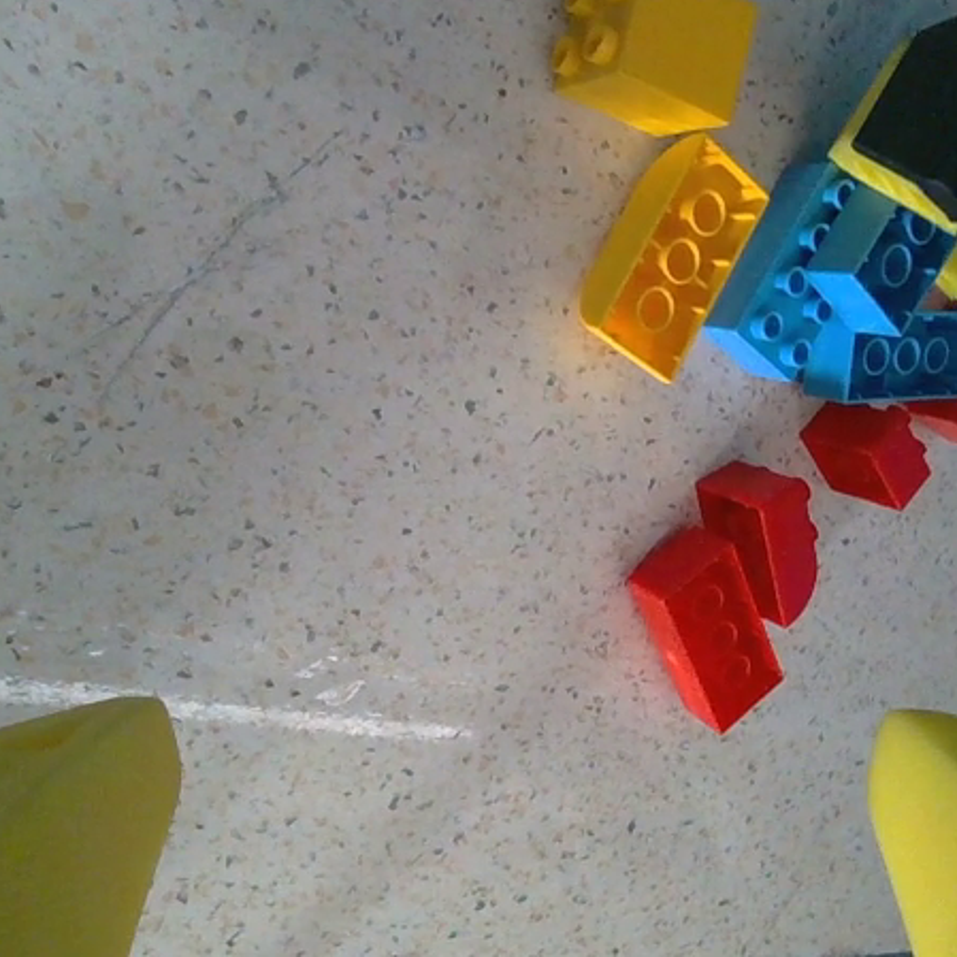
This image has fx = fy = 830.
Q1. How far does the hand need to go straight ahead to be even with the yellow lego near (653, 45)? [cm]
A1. 16.1 centimeters or so.

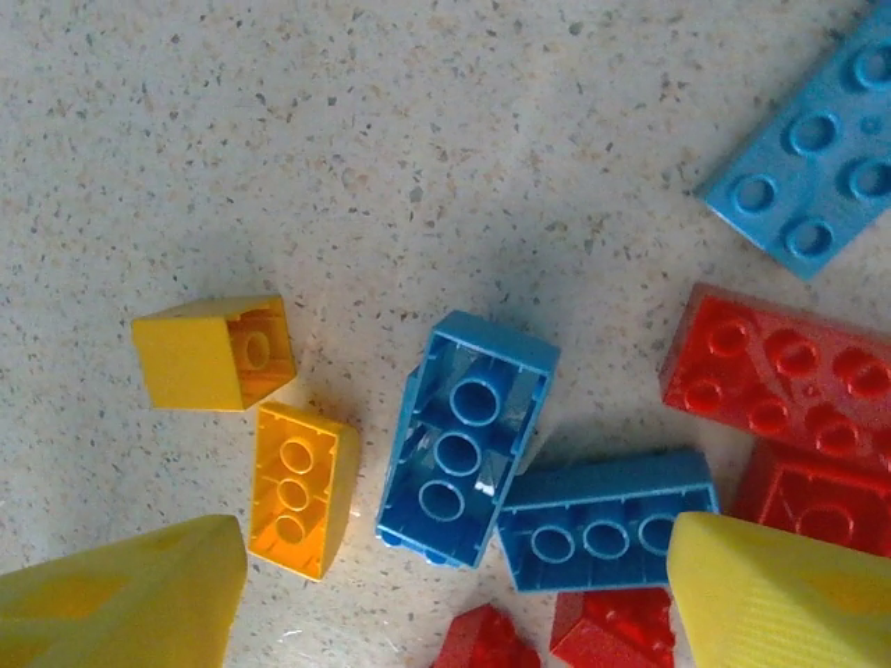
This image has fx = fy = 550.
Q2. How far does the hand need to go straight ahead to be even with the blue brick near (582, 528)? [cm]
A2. 5.1 centimeters or so.

